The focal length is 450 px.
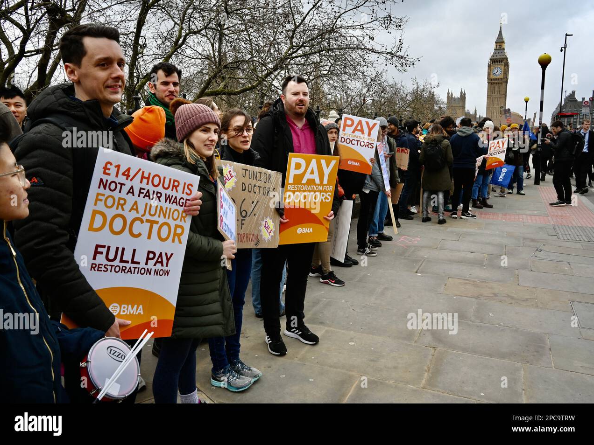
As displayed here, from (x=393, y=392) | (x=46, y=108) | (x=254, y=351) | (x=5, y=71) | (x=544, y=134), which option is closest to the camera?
(x=46, y=108)

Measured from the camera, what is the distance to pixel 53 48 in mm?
6594

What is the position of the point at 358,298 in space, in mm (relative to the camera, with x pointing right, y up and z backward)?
(714, -884, -5188)

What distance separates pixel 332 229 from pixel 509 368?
282 cm

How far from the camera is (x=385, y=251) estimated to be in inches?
289

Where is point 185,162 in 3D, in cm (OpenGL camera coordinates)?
(-64, 35, -255)

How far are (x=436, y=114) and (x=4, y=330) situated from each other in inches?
1348

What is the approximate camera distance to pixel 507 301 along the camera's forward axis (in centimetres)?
507

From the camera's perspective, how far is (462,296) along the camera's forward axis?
5.22 meters

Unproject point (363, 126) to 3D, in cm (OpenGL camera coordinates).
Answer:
(91, 132, -611)

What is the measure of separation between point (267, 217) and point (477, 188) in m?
9.13

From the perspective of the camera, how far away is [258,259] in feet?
15.6

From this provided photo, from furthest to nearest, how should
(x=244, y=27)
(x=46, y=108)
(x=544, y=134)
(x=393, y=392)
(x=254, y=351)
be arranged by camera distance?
(x=544, y=134) → (x=244, y=27) → (x=254, y=351) → (x=393, y=392) → (x=46, y=108)

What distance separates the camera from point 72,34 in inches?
81.8

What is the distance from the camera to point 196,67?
32.9 ft

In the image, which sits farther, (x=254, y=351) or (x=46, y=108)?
(x=254, y=351)

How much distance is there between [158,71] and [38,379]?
9.74 ft

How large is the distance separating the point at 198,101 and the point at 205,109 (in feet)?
3.32

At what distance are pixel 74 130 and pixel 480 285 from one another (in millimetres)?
5063

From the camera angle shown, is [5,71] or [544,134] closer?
[5,71]

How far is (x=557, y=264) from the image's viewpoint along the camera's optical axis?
6.51 m

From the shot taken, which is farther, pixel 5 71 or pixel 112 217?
pixel 5 71

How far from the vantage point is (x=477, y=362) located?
3651mm
